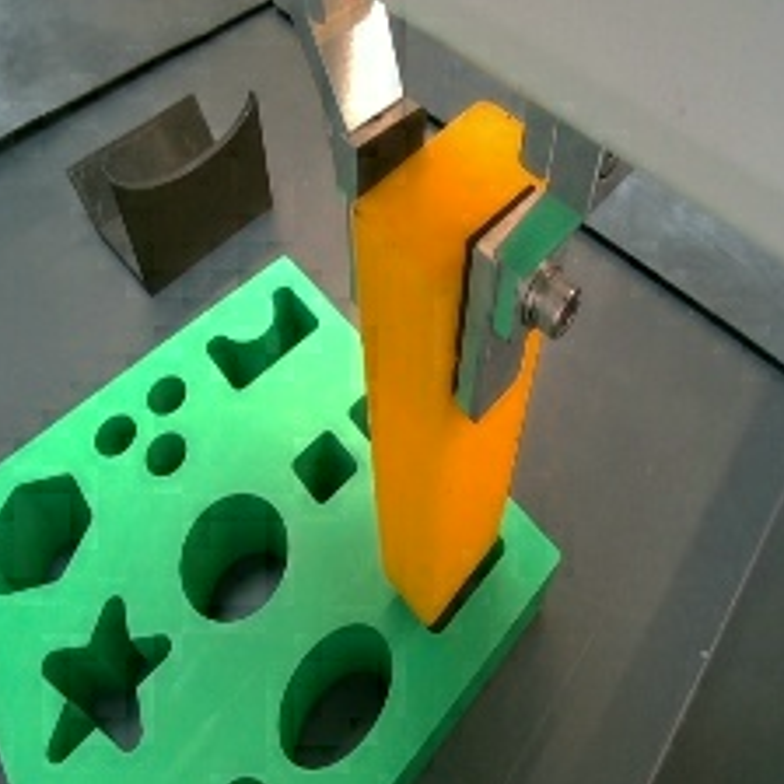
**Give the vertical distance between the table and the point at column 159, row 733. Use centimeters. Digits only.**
5.0

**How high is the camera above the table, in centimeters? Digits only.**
29.1

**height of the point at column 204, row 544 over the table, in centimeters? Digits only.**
3.3

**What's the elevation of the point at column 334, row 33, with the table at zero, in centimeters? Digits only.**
23.7

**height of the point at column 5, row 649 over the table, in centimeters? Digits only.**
5.0

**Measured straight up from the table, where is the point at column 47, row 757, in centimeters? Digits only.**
4.9

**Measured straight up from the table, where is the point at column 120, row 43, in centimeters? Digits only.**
2.3

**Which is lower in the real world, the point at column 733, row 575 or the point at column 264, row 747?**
point at column 733, row 575

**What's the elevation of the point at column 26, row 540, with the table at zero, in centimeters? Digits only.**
2.9

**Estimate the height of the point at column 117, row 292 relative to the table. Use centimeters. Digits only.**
0.0

